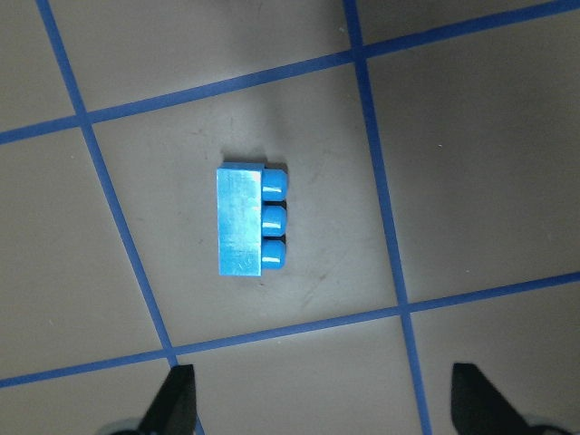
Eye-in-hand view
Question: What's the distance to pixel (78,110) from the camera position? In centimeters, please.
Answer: Measured from the camera, pixel (78,110) is 35.6 cm away.

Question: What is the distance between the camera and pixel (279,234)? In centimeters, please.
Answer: Looking through the camera, pixel (279,234) is about 36.1 cm away.

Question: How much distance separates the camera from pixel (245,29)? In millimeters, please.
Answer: The camera is separated from pixel (245,29) by 334 mm.

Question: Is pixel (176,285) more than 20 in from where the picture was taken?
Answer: No.

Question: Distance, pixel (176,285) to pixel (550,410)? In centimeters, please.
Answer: A string stretched from pixel (176,285) to pixel (550,410) would measure 40.9 cm.

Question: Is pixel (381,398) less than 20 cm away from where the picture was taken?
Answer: No.

